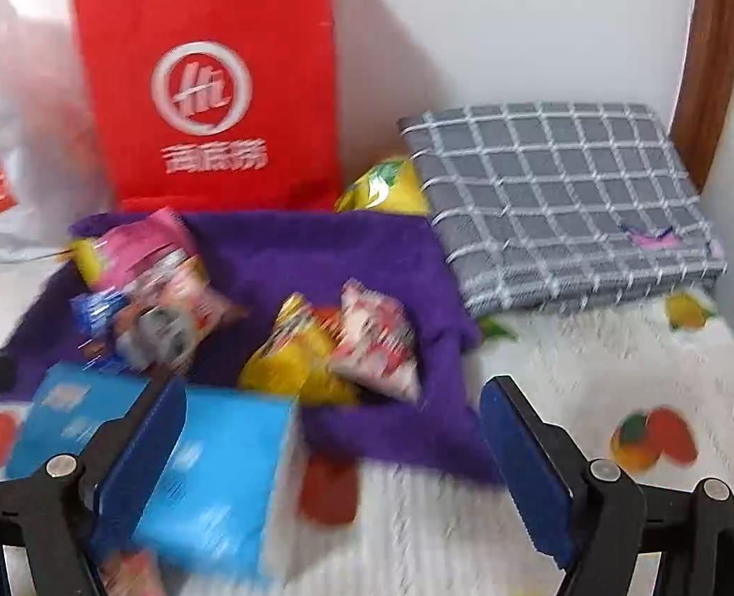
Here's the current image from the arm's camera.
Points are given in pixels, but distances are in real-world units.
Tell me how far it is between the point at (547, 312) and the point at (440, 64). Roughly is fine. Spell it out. twenty-eight centimetres
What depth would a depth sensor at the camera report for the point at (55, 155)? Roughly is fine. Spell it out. thirty-three centimetres
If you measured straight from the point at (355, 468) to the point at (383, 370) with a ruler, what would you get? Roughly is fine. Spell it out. six centimetres
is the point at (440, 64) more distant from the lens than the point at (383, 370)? yes
